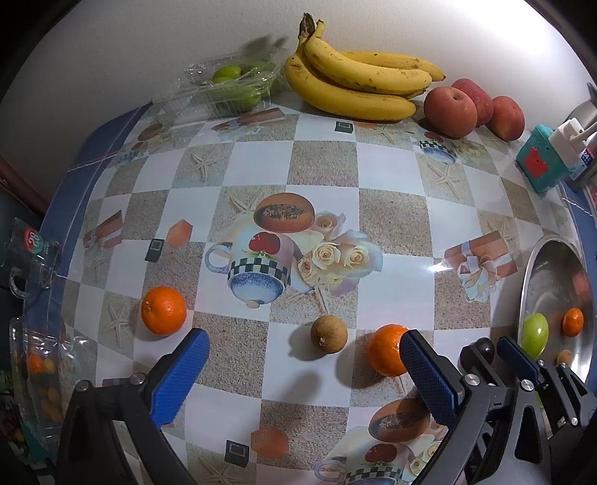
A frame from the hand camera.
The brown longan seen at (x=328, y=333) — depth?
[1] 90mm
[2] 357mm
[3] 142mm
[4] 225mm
[3] 142mm

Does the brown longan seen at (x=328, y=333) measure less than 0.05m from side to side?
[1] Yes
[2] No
[1] Yes

